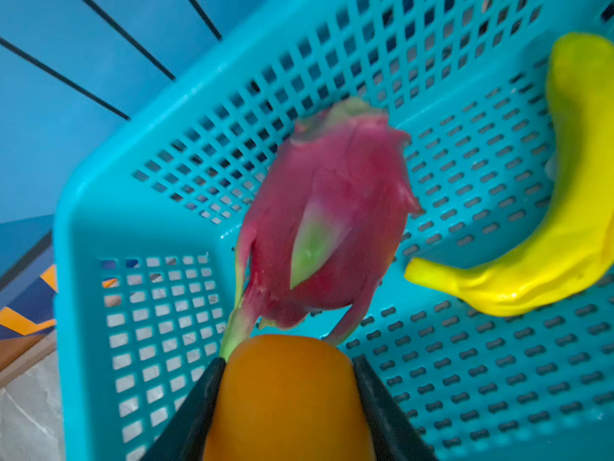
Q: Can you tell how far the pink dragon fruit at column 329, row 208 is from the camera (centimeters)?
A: Roughly 11 cm.
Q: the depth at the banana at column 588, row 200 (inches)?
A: Roughly 5 in.
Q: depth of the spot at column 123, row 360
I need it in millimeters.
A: I'd estimate 136 mm.
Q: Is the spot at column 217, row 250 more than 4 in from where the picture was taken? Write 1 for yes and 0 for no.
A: 1
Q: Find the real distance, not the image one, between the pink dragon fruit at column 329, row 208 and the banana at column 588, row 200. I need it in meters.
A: Approximately 0.12 m.
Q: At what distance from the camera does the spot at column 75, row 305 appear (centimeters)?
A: Its depth is about 13 cm.
